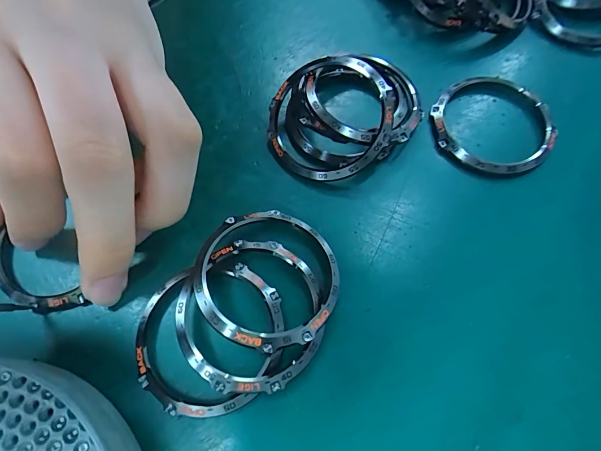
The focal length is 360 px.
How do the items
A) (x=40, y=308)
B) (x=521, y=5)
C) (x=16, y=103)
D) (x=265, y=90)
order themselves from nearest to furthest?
1. (x=16, y=103)
2. (x=40, y=308)
3. (x=521, y=5)
4. (x=265, y=90)

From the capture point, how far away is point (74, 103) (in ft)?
0.31

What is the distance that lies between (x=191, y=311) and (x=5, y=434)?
61 mm

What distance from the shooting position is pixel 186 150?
10.9cm

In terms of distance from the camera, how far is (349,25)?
0.581 feet

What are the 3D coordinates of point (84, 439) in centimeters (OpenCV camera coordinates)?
(-6.0, 6.0, 10.0)

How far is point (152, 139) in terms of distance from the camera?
10.5cm

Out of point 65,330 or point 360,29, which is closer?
point 65,330

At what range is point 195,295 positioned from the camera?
11.0 centimetres

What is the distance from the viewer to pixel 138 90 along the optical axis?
0.10 m

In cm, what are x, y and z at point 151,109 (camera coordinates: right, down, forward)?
(-4.4, -3.4, 10.4)

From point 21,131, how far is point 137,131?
2.8 centimetres

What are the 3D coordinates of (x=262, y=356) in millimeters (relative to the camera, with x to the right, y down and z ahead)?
(-11, 38, 105)

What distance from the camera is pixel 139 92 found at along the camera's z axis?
10.5 centimetres

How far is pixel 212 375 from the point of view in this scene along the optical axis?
0.343 ft

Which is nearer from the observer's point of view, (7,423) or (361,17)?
(7,423)

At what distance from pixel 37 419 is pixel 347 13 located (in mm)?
207

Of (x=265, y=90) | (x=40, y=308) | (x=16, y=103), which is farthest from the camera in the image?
(x=265, y=90)

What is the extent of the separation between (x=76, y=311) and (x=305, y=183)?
9.1cm

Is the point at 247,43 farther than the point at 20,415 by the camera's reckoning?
Yes

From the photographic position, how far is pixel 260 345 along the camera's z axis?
0.10 meters

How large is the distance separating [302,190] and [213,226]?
36 millimetres
